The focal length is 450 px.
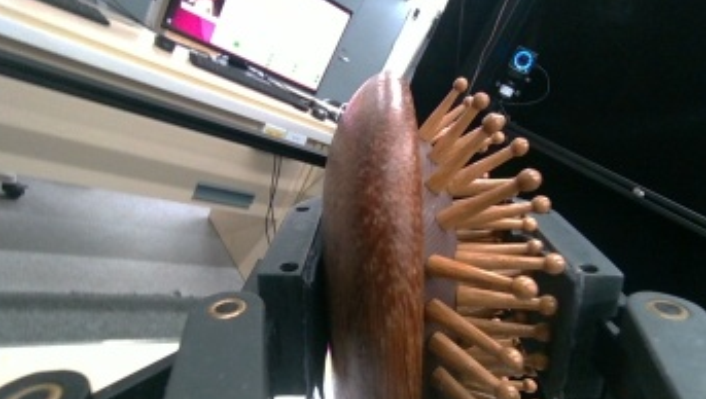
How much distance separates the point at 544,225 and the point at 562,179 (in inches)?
50.64

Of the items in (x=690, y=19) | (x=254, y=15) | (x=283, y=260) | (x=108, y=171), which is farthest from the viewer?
(x=254, y=15)

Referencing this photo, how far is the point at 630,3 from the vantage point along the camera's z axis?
3.827 ft

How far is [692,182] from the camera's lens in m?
1.011

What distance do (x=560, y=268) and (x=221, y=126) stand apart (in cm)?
108.9

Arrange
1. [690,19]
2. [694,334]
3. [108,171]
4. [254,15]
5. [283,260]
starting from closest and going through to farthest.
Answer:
[694,334] < [283,260] < [690,19] < [108,171] < [254,15]

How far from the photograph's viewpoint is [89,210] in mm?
1831

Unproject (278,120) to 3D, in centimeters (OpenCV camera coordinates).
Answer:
(-23.8, -25.7, 147.2)

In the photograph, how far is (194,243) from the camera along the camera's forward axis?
1.958 meters

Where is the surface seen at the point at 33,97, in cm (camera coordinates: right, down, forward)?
(-79.9, -25.5, 115.7)

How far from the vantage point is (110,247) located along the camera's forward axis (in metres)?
1.675

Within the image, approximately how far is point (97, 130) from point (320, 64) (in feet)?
2.903

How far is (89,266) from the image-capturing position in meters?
1.537

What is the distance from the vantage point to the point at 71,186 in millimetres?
1920

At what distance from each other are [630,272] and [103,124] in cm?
146.2

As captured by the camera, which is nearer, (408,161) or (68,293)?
(408,161)

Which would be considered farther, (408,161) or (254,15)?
(254,15)

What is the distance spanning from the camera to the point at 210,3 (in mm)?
1567

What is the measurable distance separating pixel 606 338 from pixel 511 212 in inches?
1.29

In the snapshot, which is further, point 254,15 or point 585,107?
point 254,15

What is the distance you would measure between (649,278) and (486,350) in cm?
121.9

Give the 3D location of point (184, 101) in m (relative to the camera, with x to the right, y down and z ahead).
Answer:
(-0.477, -0.277, 1.294)

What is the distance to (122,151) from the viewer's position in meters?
1.336
